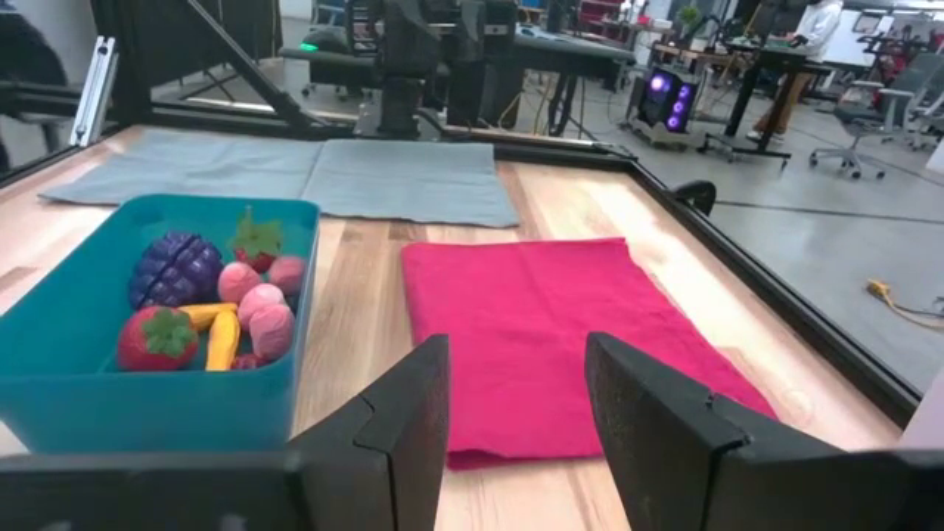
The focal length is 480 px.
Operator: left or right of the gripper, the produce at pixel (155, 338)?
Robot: Left.
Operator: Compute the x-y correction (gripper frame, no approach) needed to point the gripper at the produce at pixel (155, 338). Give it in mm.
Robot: Left: 181 mm and down: 70 mm.
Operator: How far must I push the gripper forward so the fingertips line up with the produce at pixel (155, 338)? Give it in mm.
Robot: About 131 mm.
